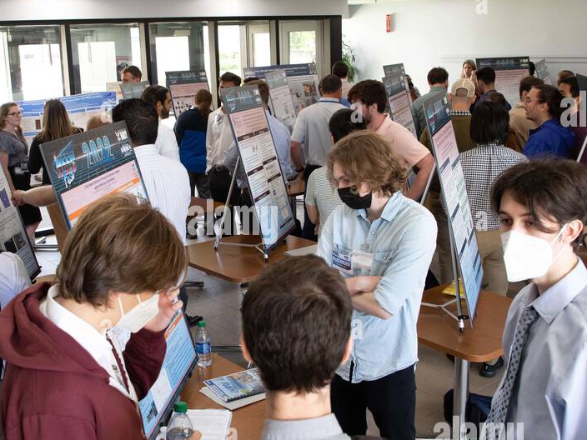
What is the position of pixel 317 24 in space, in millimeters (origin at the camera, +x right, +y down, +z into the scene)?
(476, -4144, 15589)

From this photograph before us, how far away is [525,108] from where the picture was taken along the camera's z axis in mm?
6969

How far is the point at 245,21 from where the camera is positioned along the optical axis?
14.4 metres

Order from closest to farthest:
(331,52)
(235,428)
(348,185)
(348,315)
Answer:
1. (348,315)
2. (235,428)
3. (348,185)
4. (331,52)

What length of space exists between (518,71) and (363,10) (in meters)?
6.18

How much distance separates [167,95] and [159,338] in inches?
216

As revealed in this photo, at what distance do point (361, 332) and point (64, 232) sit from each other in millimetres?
1280

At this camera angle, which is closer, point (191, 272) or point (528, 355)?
point (528, 355)

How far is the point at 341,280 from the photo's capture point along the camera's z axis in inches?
54.9

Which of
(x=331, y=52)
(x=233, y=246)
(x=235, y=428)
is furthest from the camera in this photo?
(x=331, y=52)

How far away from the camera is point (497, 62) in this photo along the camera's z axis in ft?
42.3

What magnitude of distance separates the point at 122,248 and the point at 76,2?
1124cm

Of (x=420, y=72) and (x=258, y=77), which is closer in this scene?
(x=258, y=77)

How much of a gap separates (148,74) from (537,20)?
7.72 metres

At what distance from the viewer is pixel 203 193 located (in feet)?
28.1

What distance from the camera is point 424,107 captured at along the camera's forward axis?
12.9 ft

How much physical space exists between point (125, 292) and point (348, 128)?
3624mm

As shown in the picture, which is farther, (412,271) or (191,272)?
(191,272)

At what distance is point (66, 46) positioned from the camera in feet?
39.1

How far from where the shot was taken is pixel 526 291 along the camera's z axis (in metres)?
2.14

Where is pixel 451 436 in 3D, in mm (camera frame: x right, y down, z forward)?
(866, 1195, 3968)

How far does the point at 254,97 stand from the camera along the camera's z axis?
4.85 m

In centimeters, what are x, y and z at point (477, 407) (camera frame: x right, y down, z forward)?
(77, 79, 304)
